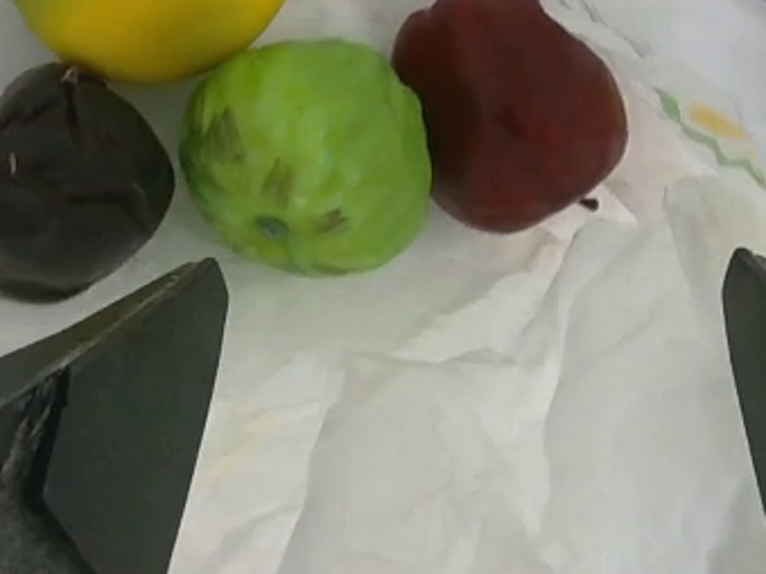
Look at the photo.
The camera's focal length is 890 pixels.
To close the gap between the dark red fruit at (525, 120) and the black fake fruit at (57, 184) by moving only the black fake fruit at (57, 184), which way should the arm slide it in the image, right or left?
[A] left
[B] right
B
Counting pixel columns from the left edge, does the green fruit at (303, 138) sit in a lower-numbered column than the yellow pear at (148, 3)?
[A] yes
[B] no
B
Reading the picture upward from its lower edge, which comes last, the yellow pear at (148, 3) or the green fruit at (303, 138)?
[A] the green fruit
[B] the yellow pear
B
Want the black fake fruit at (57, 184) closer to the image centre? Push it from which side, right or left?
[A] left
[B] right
A
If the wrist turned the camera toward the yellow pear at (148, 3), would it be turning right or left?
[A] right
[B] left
B
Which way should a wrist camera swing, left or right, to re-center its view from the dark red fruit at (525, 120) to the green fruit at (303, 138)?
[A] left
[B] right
A
